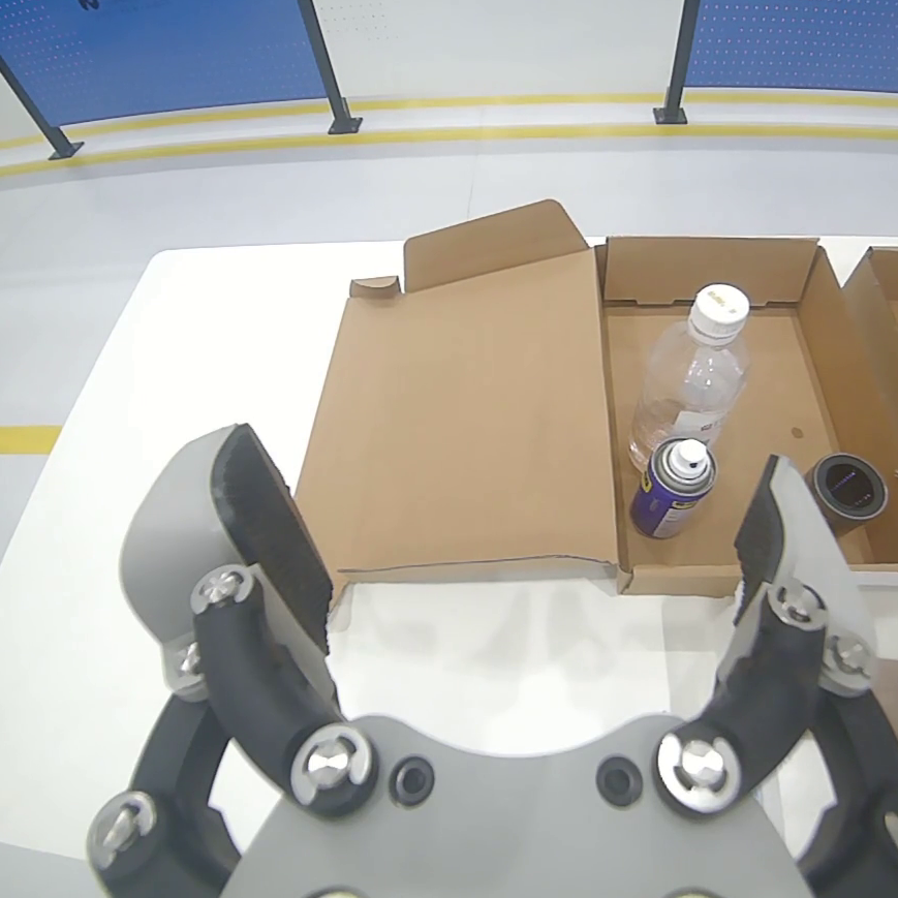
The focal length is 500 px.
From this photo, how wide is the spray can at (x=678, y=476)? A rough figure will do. about 40 mm
